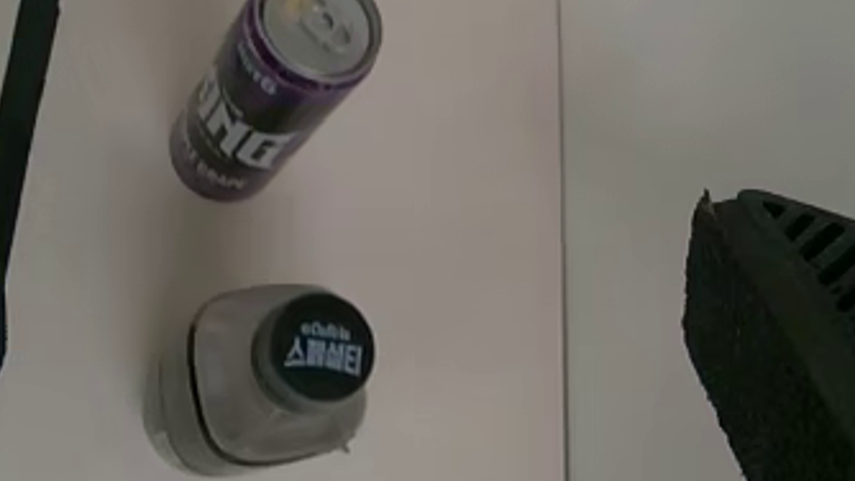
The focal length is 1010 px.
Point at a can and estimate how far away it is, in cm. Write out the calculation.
Position in the image: (275, 78)
Endpoints: (218, 50), (327, 116)
Size in the image = sqrt((327 - 218)**2 + (116 - 50)**2) = 127 px
True size ~ 5.3 cm
Depth = focal length * true size / size in the image = 1010 * 5.3 / 127 = 42.1 cm
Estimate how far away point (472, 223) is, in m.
0.578
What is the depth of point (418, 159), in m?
0.577
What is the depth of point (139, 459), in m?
0.460
